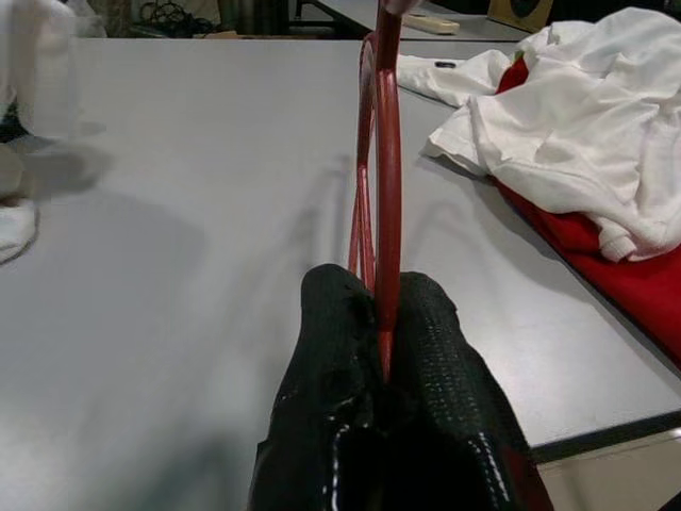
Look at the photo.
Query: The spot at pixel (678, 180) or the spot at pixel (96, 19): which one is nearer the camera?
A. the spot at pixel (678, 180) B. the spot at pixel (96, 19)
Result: A. the spot at pixel (678, 180)
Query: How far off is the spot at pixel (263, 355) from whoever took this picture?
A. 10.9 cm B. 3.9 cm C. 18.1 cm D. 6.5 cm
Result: C. 18.1 cm
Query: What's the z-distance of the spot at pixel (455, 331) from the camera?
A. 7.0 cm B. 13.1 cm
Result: A. 7.0 cm
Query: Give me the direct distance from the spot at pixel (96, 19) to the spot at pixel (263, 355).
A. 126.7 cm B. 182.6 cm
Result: A. 126.7 cm
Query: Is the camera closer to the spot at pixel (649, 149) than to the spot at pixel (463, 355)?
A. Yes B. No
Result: B. No
